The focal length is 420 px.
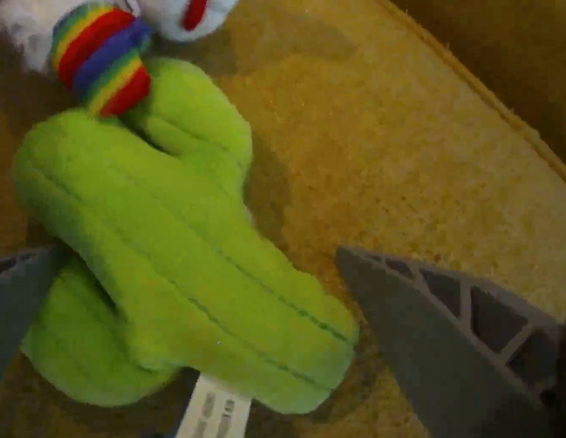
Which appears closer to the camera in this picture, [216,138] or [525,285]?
[216,138]

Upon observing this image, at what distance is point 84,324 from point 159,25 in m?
0.09

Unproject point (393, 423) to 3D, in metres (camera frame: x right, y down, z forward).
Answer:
(0.030, 0.055, 0.118)

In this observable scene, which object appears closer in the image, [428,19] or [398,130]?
[398,130]

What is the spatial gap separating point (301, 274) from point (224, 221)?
0.02 m

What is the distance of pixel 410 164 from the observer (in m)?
0.14

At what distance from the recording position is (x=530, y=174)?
0.15 meters

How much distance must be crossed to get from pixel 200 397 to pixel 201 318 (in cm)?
1.8

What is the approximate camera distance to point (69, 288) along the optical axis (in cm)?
10.1

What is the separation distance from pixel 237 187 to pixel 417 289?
0.161ft

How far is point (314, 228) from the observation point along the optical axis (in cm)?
12.9

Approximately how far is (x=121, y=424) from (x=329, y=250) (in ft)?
0.25

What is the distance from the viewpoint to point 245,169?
114 mm

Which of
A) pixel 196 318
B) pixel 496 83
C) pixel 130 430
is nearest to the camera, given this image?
pixel 196 318

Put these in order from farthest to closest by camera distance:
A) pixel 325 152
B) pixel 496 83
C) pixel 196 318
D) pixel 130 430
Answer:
pixel 496 83, pixel 325 152, pixel 130 430, pixel 196 318

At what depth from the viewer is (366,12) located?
166mm

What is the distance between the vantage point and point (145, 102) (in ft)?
0.37

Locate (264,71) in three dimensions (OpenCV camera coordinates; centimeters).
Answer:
(-0.5, -5.2, 14.5)

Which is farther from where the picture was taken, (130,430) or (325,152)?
(325,152)

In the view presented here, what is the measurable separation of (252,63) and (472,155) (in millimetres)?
83

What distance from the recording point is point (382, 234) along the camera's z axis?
13.1 cm

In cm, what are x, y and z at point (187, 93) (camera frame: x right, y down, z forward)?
(-2.7, -3.6, 11.6)

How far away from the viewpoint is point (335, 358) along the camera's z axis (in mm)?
98
